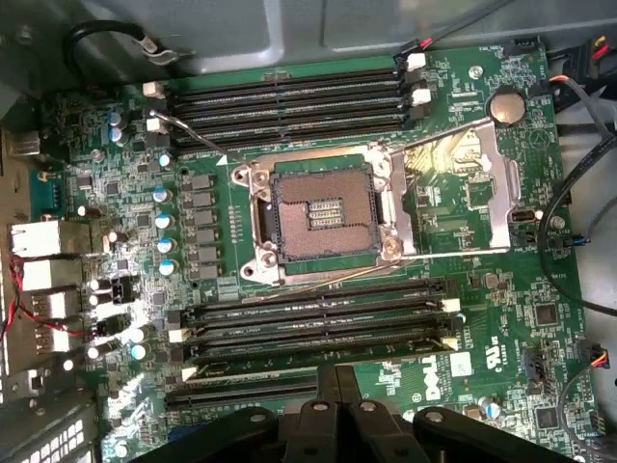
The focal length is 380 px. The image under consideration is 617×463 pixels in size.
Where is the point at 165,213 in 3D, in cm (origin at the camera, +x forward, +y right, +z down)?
(22.1, -8.3, -1.3)

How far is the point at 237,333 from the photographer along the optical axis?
0.219 m

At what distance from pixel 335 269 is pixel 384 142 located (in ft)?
0.263

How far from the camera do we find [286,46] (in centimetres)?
21.2

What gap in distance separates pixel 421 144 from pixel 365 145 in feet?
0.104

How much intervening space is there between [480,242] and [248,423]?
176 millimetres

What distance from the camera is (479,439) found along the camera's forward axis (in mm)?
88

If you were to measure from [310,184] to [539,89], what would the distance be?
0.486 ft

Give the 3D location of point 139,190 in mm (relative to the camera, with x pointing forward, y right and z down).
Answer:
(223, -99, -27)

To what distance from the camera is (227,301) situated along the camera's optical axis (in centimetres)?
21.9

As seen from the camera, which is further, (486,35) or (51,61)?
(486,35)

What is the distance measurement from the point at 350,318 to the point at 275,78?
14.7 cm

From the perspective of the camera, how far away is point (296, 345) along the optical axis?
217 millimetres

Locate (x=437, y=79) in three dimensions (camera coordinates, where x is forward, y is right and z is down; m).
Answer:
(0.226, 0.077, -0.094)

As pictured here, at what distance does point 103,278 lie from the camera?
0.722 ft

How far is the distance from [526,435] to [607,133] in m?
0.178

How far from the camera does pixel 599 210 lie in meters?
0.226

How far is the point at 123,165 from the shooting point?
0.224 meters

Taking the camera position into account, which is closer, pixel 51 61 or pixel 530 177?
pixel 51 61

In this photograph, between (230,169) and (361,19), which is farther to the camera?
(230,169)

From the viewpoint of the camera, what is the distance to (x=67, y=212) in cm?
22.1
